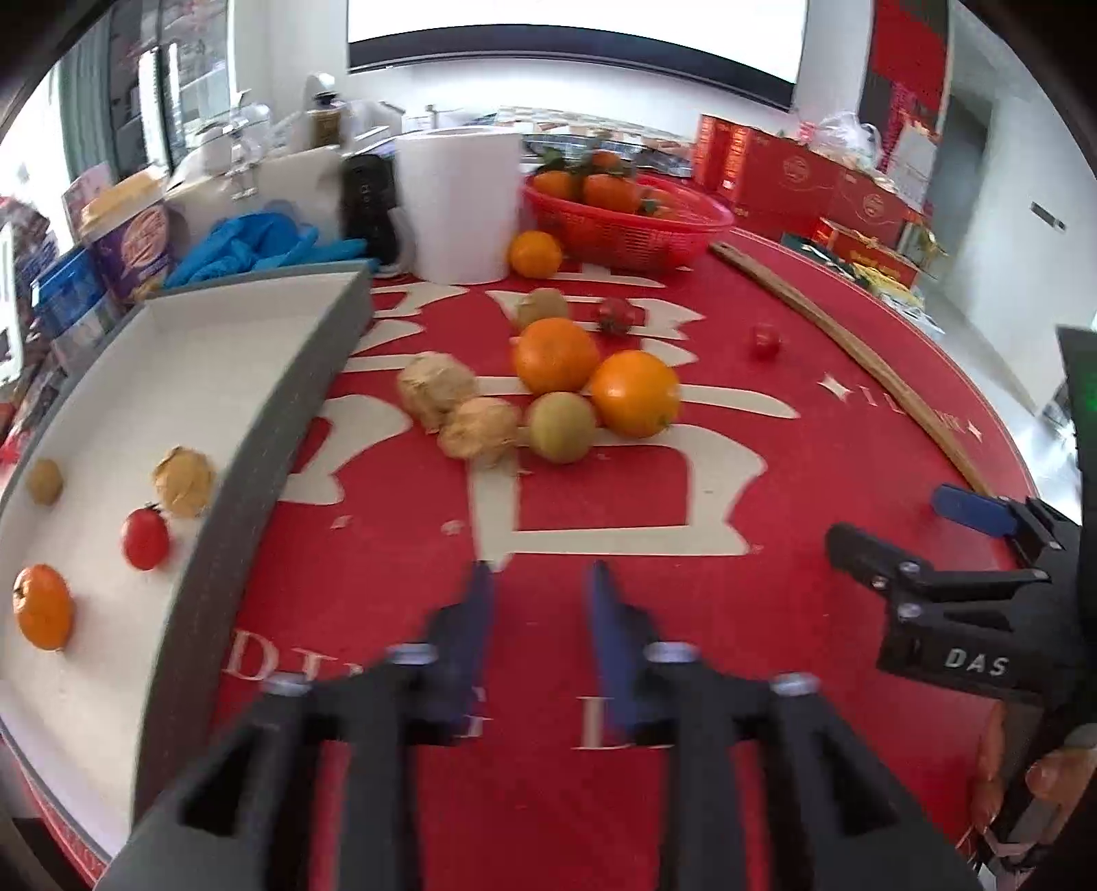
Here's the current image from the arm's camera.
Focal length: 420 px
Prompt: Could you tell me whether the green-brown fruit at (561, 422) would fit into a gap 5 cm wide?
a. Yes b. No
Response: a. Yes

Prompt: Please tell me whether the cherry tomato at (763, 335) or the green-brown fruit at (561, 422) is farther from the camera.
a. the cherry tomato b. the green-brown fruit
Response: a. the cherry tomato

